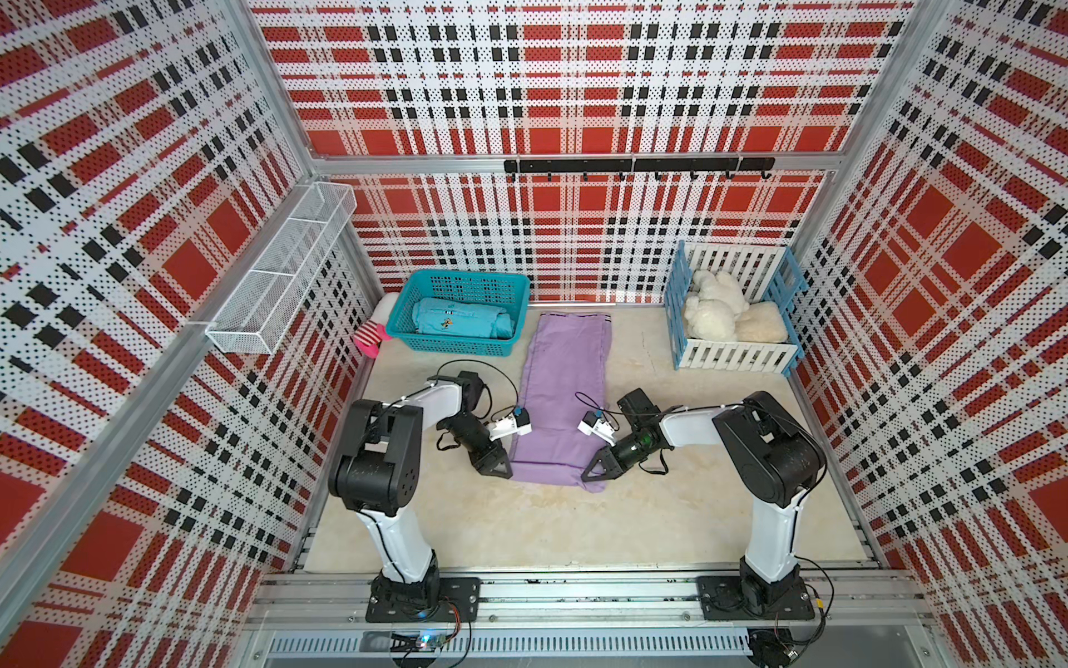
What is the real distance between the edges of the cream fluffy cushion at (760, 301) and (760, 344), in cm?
13.8
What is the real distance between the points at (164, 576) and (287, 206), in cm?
66.1
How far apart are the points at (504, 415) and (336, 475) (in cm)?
38.0
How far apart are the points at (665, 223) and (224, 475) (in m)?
1.077
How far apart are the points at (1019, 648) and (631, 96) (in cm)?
110.8
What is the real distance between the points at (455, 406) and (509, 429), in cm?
17.4
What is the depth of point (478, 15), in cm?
72.0
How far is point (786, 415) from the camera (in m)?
0.557
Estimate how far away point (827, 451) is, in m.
0.988
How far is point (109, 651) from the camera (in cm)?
51.4
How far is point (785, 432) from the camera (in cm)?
54.2
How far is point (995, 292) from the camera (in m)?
0.622
